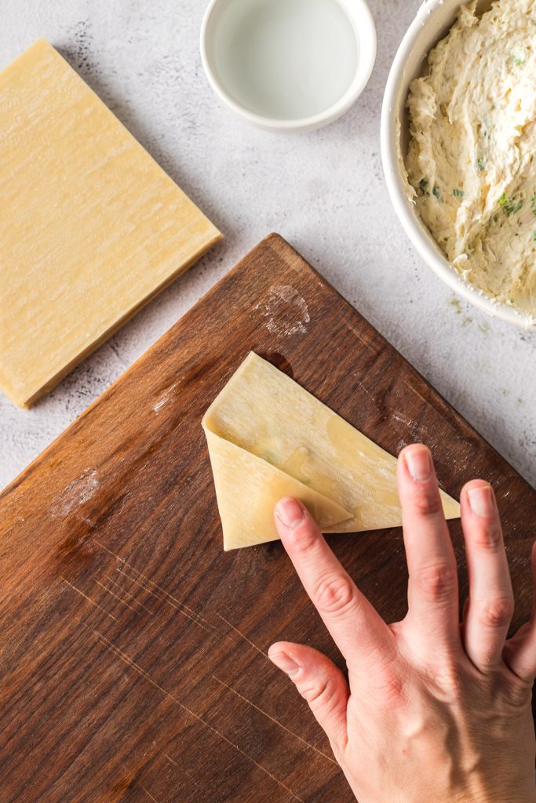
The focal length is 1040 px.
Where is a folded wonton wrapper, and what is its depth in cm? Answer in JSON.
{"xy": [294, 460], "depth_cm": 41.4}
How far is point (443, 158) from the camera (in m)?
0.392
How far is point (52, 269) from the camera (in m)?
0.424
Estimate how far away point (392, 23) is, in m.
0.435
